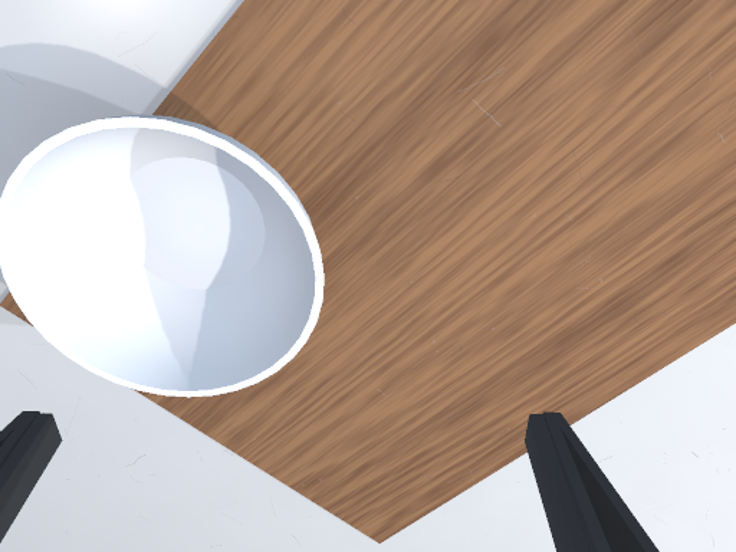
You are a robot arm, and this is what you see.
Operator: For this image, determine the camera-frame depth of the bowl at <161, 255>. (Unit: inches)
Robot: 9.4 inches.
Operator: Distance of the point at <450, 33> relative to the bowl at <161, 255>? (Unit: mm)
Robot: 138 millimeters.
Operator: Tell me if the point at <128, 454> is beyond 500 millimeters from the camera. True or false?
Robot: False.
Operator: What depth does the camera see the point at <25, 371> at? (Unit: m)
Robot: 0.279 meters.
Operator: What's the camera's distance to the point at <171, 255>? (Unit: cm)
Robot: 24.0 centimeters.
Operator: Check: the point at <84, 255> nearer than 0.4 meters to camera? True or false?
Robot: True.
